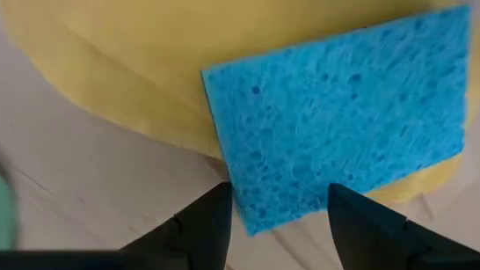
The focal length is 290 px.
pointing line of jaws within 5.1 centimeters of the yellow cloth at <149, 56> no
